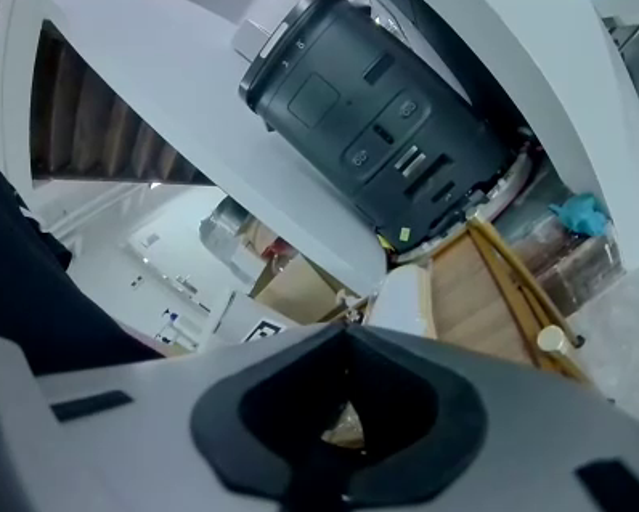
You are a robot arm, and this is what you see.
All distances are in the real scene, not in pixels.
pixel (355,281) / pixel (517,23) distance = 89.5 cm
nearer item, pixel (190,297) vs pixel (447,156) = pixel (447,156)
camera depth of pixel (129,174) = 188.4 cm
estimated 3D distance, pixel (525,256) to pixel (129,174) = 280.1 cm
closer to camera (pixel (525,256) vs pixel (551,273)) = pixel (551,273)
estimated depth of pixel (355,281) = 93.5 cm
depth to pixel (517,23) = 20.7 cm
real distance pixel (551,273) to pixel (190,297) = 323.8 cm
